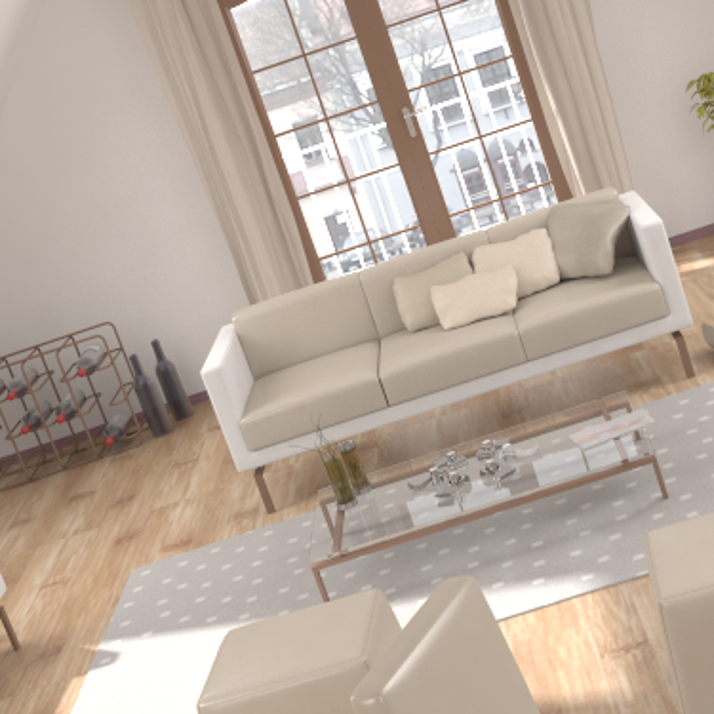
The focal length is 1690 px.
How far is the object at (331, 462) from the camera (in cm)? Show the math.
Opposite edges: (316, 419), (348, 505)
Physical size ~ 31.7 cm
Size in the image = sqrt((348 - 316)**2 + (505 - 419)**2) = 92 px
Distance from the camera = focal length * physical size / size in the image = 1690 * 31.7 / 92 = 582.3 cm
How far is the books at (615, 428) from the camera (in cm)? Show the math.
Opposite edges: (571, 441), (649, 415)
Physical size ~ 27.9 cm
Size in the image = sqrt((649 - 571)**2 + (441 - 415)**2) = 82 px
Distance from the camera = focal length * physical size / size in the image = 1690 * 27.9 / 82 = 575.0 cm
